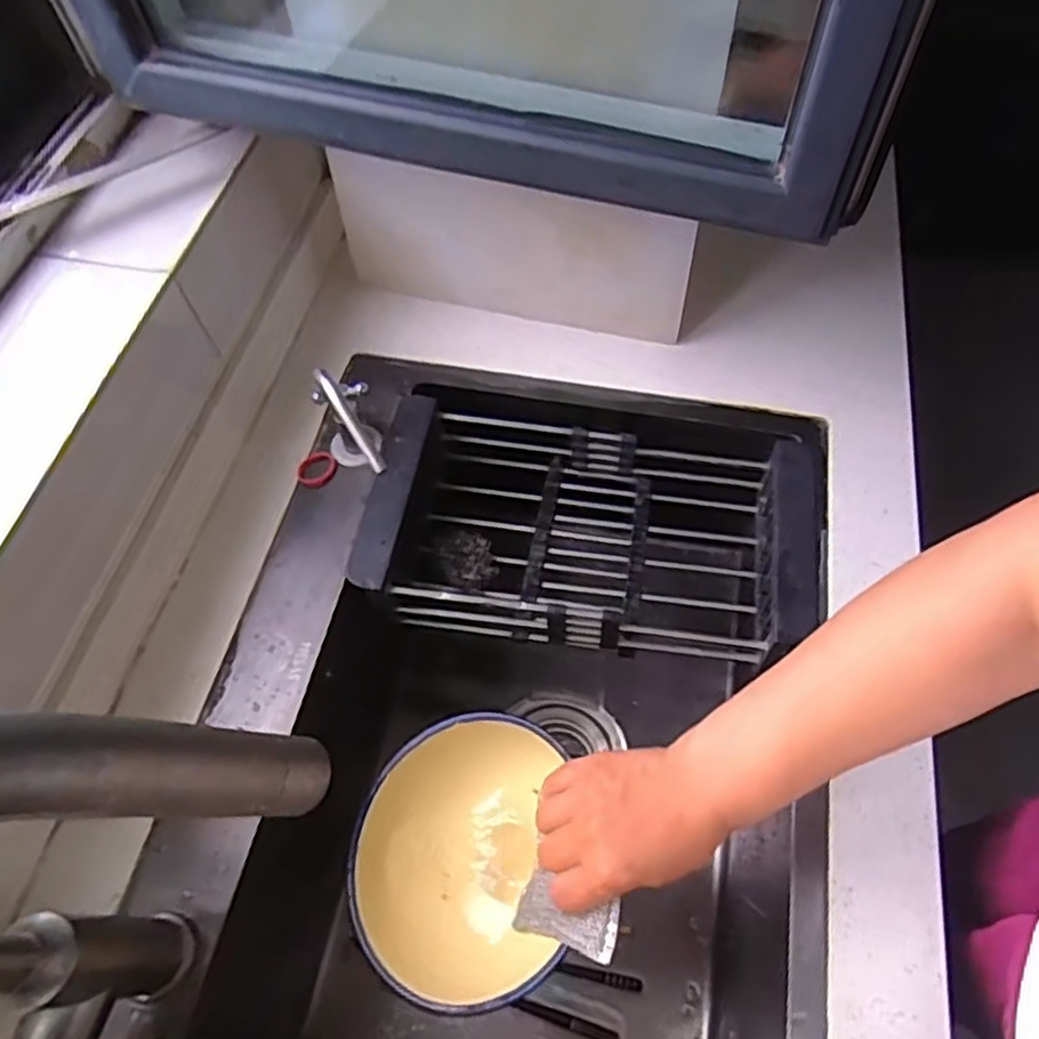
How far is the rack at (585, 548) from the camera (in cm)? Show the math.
Opposite edges: (367, 497), (822, 560)
Physical size ≈ 40.6 cm
Size in pixels = √((822 - 367)² + (560 - 497)²) = 459 px
Focal length ≈ 750 px
Depth = focal length · physical size / size in pixels = 750 · 40.6 / 459 = 66.3 cm
